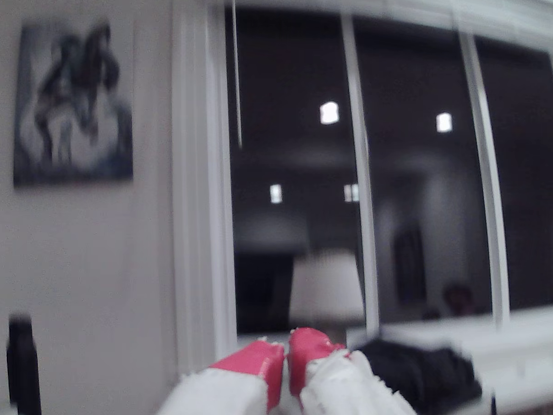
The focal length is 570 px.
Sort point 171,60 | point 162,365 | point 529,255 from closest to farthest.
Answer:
point 162,365
point 171,60
point 529,255

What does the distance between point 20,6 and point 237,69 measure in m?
0.629

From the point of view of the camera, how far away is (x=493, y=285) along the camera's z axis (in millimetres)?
1455

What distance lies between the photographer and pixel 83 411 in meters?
1.145

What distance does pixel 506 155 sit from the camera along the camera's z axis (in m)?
1.529

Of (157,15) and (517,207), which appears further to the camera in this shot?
(517,207)

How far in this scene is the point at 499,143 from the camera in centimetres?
153.2

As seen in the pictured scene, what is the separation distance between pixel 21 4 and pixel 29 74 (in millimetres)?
232

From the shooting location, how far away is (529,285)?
1.464 meters

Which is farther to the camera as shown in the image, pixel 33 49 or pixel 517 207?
pixel 517 207

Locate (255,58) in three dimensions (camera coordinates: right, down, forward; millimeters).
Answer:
(-49, -385, 1418)

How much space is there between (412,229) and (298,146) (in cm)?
36.5

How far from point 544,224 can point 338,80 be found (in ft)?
2.443

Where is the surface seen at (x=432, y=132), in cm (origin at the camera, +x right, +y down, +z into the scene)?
(43.4, -21.0, 150.3)

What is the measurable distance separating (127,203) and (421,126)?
2.645 ft

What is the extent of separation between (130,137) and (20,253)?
0.381 m

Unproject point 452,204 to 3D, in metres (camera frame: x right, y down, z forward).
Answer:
(0.483, -0.013, 1.477)

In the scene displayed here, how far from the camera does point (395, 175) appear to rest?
4.778ft

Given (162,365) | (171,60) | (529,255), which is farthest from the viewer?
(529,255)

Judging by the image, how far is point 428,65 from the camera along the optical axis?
1535 millimetres

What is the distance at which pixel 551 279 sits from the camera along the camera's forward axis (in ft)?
4.849

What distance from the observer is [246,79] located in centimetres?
140.4

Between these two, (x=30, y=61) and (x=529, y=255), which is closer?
(x=30, y=61)
